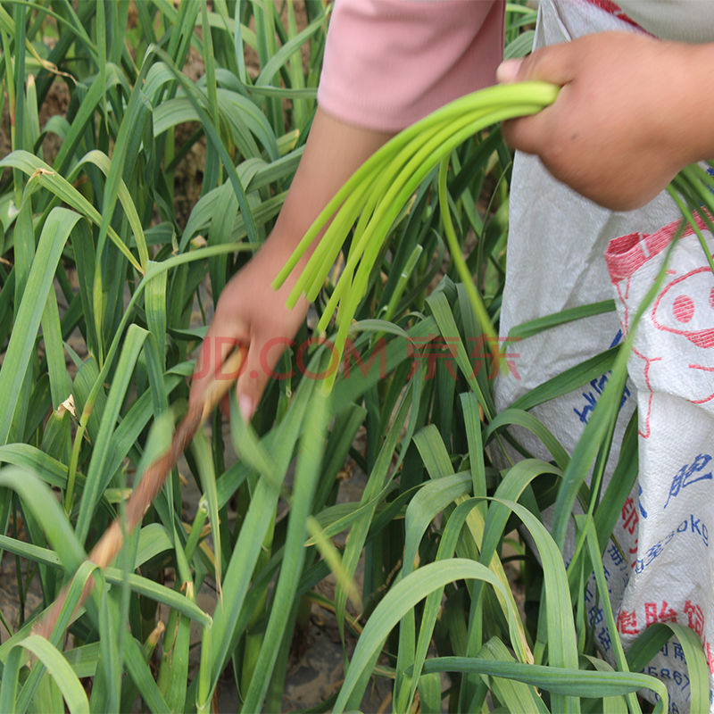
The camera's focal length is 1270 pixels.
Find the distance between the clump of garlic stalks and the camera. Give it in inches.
32.5 inches
